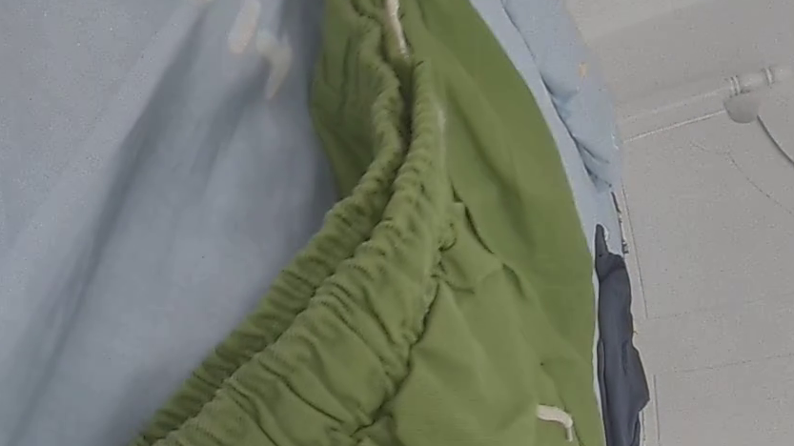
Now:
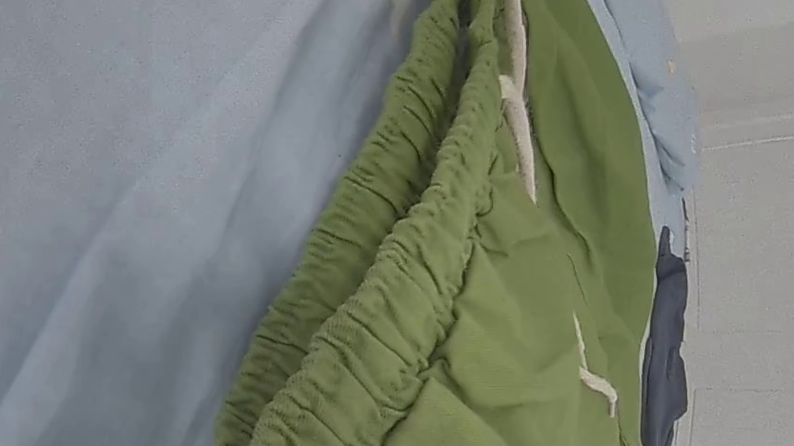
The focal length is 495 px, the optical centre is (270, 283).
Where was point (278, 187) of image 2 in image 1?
[130, 320]
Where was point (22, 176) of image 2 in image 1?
out of view
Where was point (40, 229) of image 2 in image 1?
out of view
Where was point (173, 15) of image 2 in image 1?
out of view
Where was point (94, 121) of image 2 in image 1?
out of view
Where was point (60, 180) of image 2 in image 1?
out of view
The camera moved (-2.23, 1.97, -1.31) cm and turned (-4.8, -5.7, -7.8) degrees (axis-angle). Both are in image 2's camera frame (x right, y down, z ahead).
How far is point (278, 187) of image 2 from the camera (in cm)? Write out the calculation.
In image 1: (130, 320)
Lens distortion: small
Corrected for the turn = (130, 320) rotated by (4.8, 5.7, 7.8) degrees = (181, 263)
Parallax in x = 181 - 278 = -97 px
Pixels from centre = 181 - 270 = -89 px
Depth = (focal length * move right - pixels from centre * move ahead) / parallax = (495 * (-2.23) - (-89) * (-1.31)) / (-97) = (-1103.85 - 116.59) / (-97) = -1220.44 / (-97) = 12.6 cm
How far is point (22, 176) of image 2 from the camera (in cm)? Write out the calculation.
In image 1: out of view, so can't triangulate
Depth: about 8.1 cm
